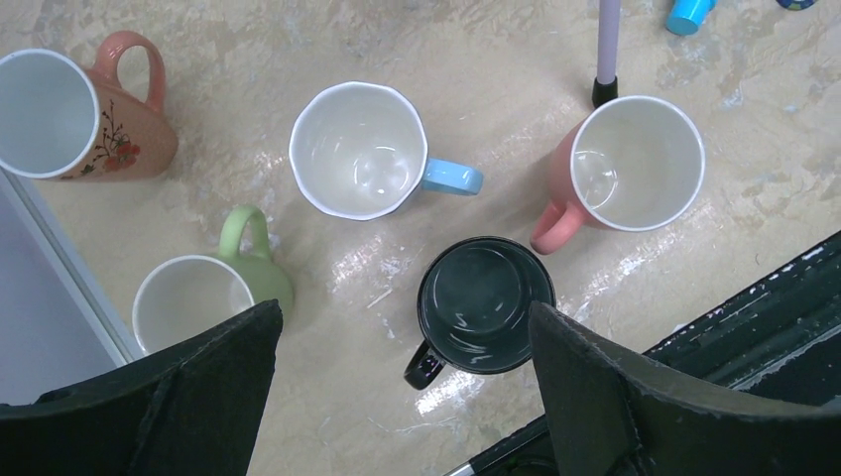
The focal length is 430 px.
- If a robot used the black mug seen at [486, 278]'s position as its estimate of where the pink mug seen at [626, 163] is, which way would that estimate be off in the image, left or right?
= left
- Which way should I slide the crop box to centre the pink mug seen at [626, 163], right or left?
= right
